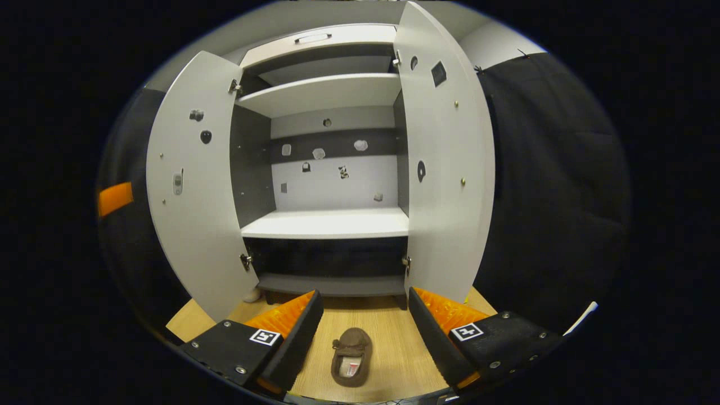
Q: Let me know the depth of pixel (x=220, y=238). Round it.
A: Roughly 33 centimeters from the viewpoint.
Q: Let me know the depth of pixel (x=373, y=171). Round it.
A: Roughly 68 centimeters from the viewpoint.
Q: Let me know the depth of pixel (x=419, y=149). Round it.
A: Roughly 30 centimeters from the viewpoint.
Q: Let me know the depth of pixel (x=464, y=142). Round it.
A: Roughly 15 centimeters from the viewpoint.
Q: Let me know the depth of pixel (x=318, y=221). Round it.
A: Roughly 53 centimeters from the viewpoint.
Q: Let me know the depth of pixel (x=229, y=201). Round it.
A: Roughly 39 centimeters from the viewpoint.
